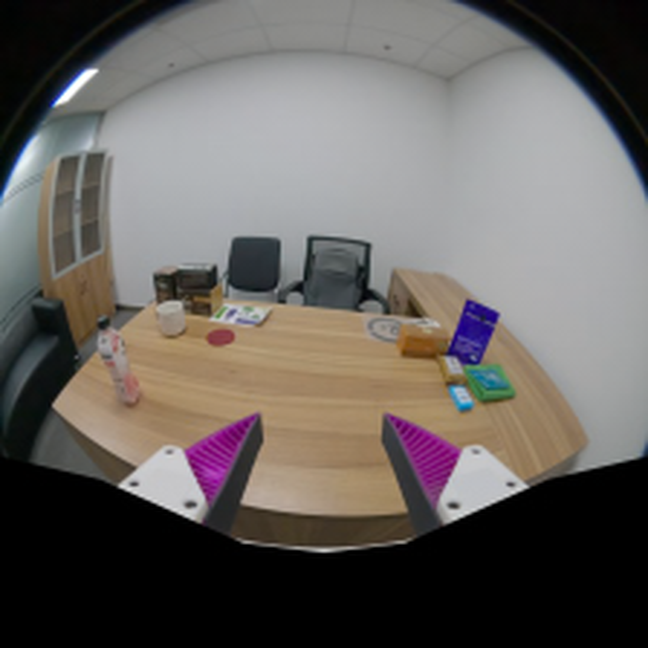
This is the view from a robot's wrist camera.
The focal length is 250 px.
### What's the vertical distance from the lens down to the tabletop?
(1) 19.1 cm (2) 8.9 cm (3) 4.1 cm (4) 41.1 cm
(4)

